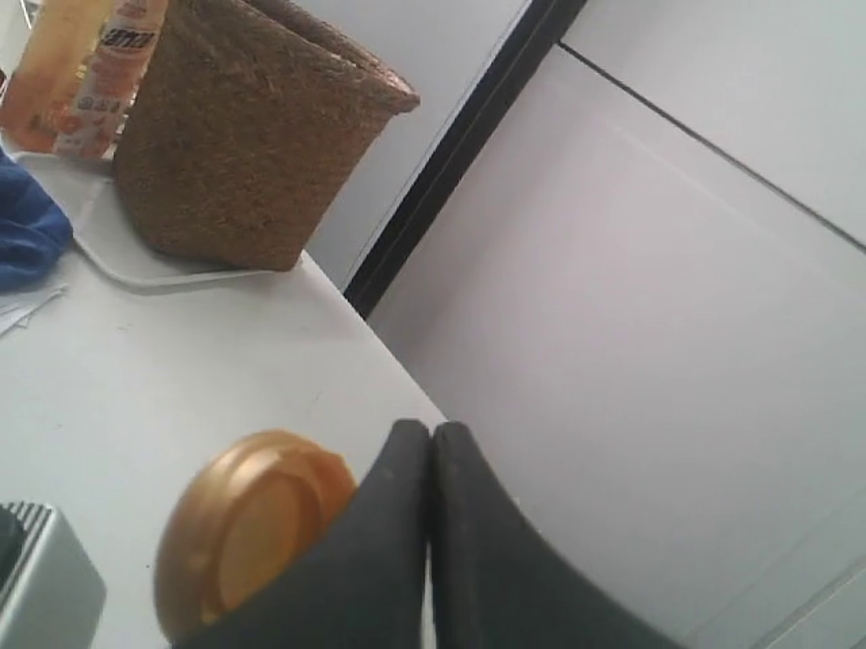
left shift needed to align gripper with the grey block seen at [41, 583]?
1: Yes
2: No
1
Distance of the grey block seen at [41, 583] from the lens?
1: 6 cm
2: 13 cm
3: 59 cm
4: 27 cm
2
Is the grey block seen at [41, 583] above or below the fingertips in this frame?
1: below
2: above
1
